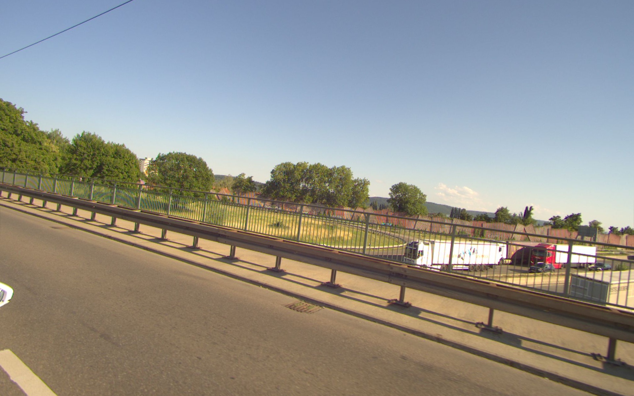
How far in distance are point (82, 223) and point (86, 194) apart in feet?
31.5

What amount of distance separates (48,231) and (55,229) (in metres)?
0.69

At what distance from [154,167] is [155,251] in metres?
81.6

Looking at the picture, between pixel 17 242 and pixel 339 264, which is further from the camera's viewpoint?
pixel 17 242

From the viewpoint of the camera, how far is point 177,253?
7.59m

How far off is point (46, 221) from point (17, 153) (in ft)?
139

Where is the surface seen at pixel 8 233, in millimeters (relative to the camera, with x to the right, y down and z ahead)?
(-7405, 601, 7776)

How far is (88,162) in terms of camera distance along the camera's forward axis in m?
70.1

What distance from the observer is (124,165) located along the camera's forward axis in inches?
3054

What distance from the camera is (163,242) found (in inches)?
347

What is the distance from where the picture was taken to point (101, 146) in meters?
72.4

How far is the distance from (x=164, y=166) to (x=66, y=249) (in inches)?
3161

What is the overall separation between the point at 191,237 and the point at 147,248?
1083mm

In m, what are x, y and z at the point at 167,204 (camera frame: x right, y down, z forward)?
(-6.66, -0.09, 14.41)

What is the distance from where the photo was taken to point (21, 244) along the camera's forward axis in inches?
269

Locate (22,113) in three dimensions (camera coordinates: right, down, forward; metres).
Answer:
(-49.13, -14.97, 54.08)

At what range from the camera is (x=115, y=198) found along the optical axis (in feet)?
54.7

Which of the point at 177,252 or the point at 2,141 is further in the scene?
the point at 2,141

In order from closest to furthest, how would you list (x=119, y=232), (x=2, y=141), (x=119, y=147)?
(x=119, y=232)
(x=2, y=141)
(x=119, y=147)

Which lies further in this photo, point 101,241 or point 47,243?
point 101,241

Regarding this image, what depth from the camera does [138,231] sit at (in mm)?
10056

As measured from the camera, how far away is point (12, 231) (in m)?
8.02

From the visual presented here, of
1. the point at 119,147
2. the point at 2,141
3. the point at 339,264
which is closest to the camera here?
the point at 339,264
